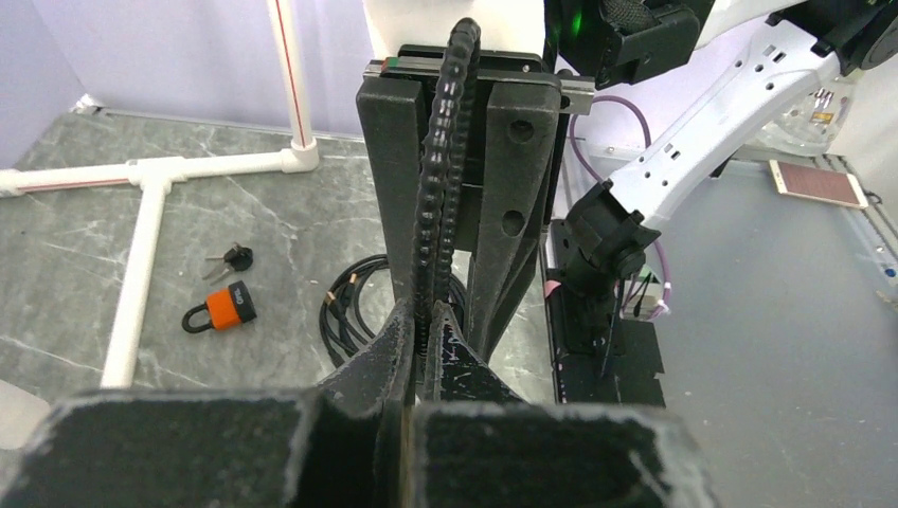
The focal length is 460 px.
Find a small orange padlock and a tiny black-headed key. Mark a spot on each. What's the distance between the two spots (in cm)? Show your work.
Small orange padlock: at (227, 306), depth ≈ 49.0 cm
Tiny black-headed key: at (237, 257), depth ≈ 53.8 cm
Offset in the image plane ≈ 5.3 cm
Depth offset = 53.8 - 49.0 = 4.8 cm
Straight-line distance = sqrt(offset in the image plane^2 + depth offset^2) = sqrt(5.3^2 + 4.8^2) = 7.2 cm
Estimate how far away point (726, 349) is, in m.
0.547
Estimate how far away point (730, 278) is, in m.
0.616
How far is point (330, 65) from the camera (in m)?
0.666
